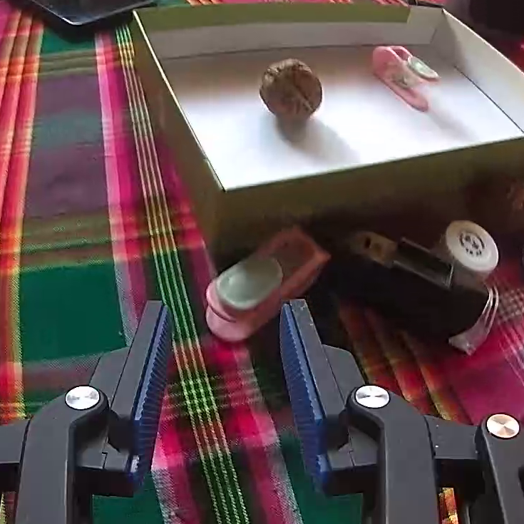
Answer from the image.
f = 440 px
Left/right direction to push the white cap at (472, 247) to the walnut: left.
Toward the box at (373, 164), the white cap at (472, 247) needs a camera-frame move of 1.8 inches to the left, 1.3 inches up and 0.0 inches forward.
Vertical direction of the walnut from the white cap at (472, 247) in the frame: up
